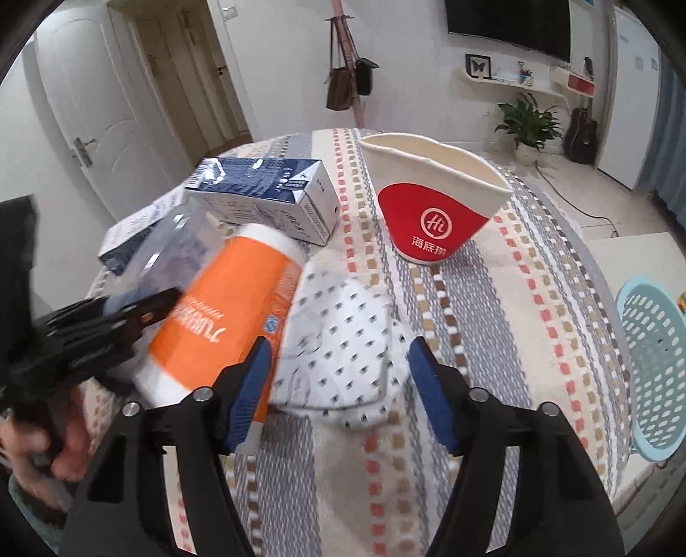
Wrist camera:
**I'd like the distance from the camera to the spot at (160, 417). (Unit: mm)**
around 62 mm

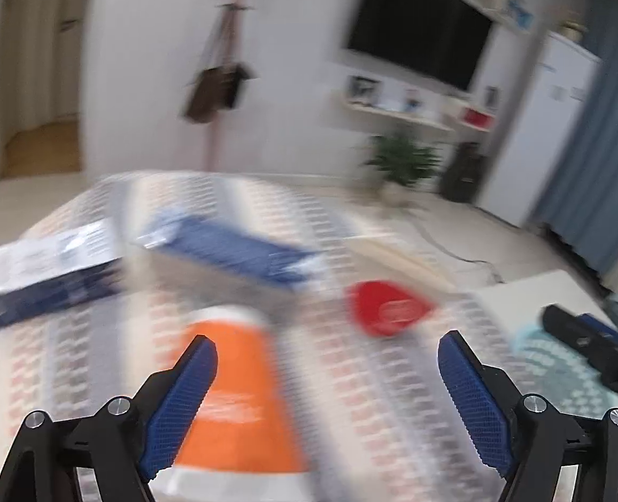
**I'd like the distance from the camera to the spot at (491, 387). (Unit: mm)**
around 75 mm

